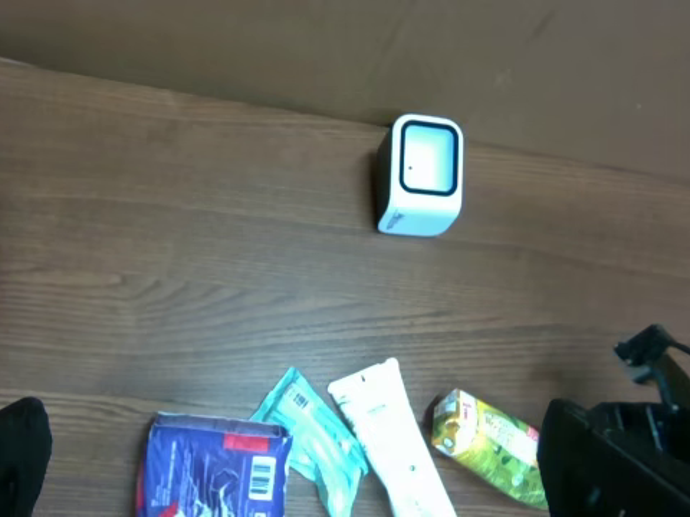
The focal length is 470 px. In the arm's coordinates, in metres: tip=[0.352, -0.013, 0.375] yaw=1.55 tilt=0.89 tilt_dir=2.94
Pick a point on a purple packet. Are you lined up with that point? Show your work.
Purple packet: pixel (216, 458)
Going straight down, the gripper lands at: (197, 451)
Gap right in the image ≈ 0.015 m
Gap up in the image ≈ -0.005 m
Image right, in the arm's axes = (cos(yaw), sin(yaw)) = (cos(1.55), sin(1.55)) = (0.021, 1.000)
Image up, in the arm's axes = (-sin(yaw), cos(yaw)) = (-1.000, 0.021)
Move = gap right · image right + gap up · image up = 0.015 · (0.021, 1.000) + (-0.005) · (-1.000, 0.021) = (0.005, 0.015) m
New position = tip + move = (0.352, -0.013) + (0.005, 0.015) = (0.357, 0.002) m
Length of the move = √(0.005² + 0.015²) = 0.016 m
Lined up (within 0.02 m)? 0.016 < 0.02, so yes
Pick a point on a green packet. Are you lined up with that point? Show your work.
Green packet: pixel (328, 460)
Going straight down, the gripper lands at: (197, 451)
Gap right in the image ≈ 0.122 m
Gap up in the image ≈ -0.005 m
Image right, in the arm's axes = (cos(yaw), sin(yaw)) = (cos(1.55), sin(1.55)) = (0.021, 1.000)
Image up, in the arm's axes = (-sin(yaw), cos(yaw)) = (-1.000, 0.021)
Move = gap right · image right + gap up · image up = 0.122 · (0.021, 1.000) + (-0.005) · (-1.000, 0.021) = (0.008, 0.122) m
New position = tip + move = (0.352, -0.013) + (0.008, 0.122) = (0.360, 0.109) m
Length of the move = √(0.008² + 0.122²) = 0.122 m
Lined up (within 0.02 m)? 0.122 ≥ 0.02, so no
